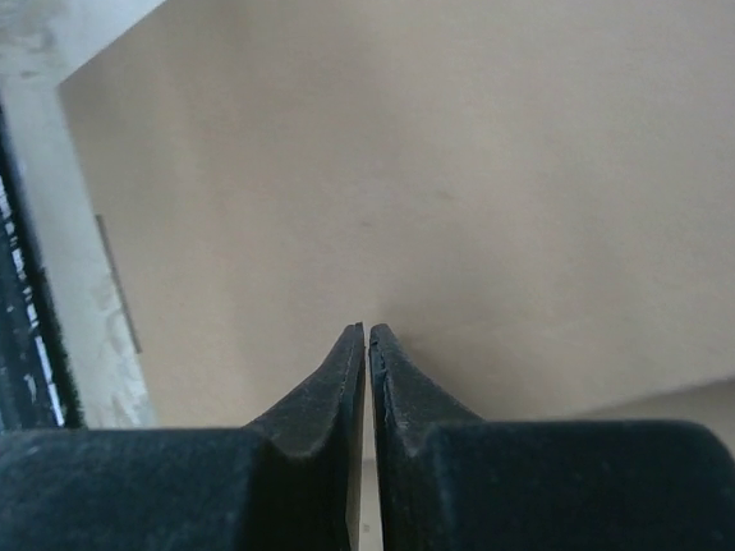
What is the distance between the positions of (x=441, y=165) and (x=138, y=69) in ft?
0.42

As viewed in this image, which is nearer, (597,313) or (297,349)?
(597,313)

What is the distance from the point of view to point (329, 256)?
0.16 meters

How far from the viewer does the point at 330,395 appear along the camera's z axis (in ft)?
0.30

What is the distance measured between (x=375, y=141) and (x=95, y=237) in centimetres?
22.0

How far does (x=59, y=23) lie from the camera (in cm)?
30.1

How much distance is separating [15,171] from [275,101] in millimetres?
252

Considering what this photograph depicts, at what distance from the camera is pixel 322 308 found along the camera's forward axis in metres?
0.16

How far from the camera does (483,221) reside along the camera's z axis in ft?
0.47

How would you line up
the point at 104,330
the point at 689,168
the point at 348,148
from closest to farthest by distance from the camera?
the point at 689,168
the point at 348,148
the point at 104,330

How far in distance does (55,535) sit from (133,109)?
19.5 centimetres

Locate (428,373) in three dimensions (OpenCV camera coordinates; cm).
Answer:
(1.8, 3.0, 15.1)

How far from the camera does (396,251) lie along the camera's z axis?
15.2 cm

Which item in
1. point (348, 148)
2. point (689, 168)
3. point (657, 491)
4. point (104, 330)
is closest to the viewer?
point (657, 491)

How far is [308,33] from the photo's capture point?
0.530ft

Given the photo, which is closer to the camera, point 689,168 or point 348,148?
point 689,168

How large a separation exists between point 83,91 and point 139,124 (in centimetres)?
3.6

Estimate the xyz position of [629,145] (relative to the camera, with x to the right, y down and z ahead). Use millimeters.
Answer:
(67, -33, 127)

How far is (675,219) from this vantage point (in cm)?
12.4

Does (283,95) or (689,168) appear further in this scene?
(283,95)

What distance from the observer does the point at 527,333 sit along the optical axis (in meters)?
0.14

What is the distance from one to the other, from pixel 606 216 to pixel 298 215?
9.2 centimetres

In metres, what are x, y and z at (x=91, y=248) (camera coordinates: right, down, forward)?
(-0.166, -0.016, 0.299)
